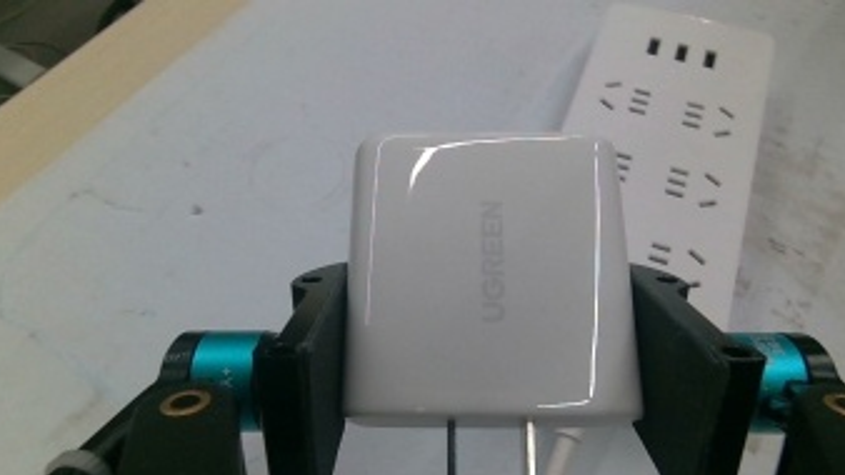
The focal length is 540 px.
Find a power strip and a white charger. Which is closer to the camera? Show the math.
Power strip: pixel (676, 76), depth ~ 26.4 cm
White charger: pixel (491, 311), depth ~ 9.4 cm
Compare the depths: 9.4 < 26.4
Answer: white charger
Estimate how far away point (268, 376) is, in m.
0.075
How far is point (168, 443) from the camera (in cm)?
6.3
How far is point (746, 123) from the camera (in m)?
0.250
